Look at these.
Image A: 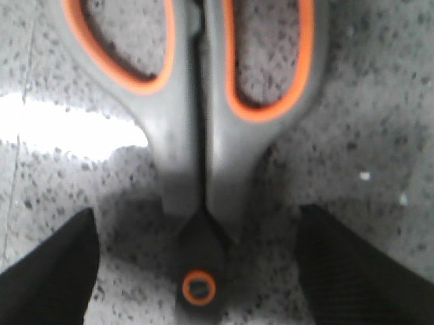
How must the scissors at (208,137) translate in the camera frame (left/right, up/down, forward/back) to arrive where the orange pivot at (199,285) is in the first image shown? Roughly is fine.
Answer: 3 millimetres left; 47 millimetres down; 7 millimetres forward
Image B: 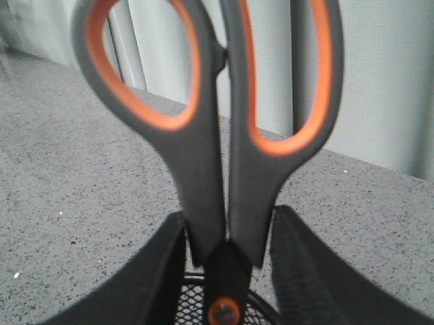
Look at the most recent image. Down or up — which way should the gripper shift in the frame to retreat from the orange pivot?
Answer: up
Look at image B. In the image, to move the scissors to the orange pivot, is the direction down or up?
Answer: down
